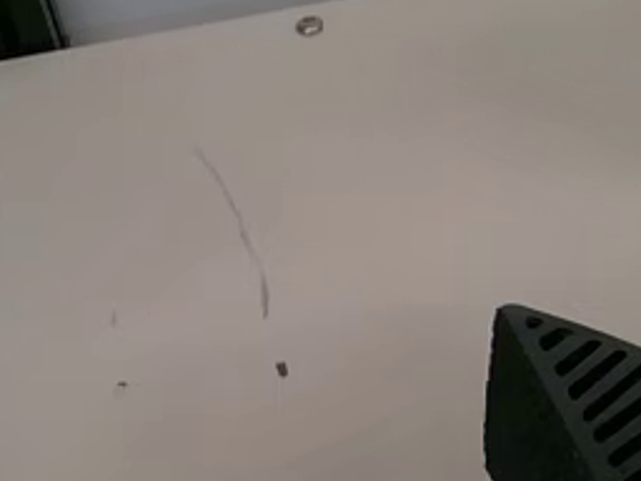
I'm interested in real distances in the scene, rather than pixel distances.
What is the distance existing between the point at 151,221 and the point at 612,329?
0.187 meters

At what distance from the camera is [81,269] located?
0.392 meters

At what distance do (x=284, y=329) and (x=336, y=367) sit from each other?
27 millimetres

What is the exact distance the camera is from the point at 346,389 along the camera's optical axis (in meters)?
0.341

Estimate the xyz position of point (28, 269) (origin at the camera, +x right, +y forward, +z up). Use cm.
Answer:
(-11.9, 39.4, -1.2)

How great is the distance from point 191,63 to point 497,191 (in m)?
0.169

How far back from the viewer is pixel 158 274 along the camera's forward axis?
386mm

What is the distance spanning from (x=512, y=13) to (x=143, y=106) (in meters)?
0.183

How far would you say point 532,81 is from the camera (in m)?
0.450

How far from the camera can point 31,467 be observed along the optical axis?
1.076ft

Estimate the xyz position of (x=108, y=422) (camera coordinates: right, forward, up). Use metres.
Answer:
(-0.075, 0.339, -0.064)

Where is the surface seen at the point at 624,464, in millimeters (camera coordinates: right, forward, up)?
(30, 96, -22)

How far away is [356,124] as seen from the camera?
43.9 cm

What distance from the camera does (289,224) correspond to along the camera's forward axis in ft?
1.309

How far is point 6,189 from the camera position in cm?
43.0

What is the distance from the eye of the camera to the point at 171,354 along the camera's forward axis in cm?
35.7
